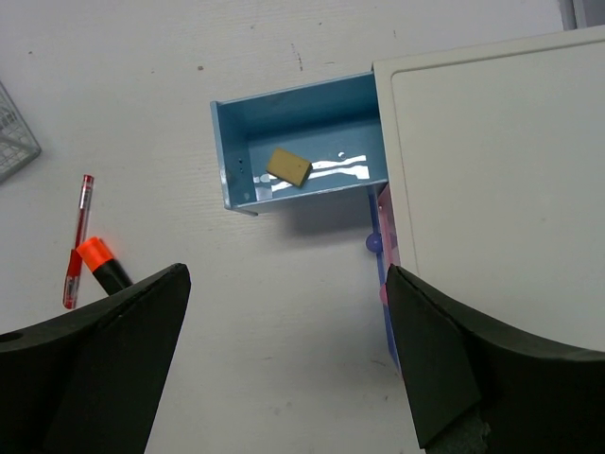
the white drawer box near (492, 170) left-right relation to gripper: right
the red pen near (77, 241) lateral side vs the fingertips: left
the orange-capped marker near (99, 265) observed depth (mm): 395
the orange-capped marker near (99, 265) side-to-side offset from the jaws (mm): left: 213
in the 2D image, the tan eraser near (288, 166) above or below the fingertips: above
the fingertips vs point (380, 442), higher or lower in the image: higher
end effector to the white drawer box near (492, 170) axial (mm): 91
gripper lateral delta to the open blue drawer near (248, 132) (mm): left: 40
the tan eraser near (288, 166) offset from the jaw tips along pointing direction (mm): 150
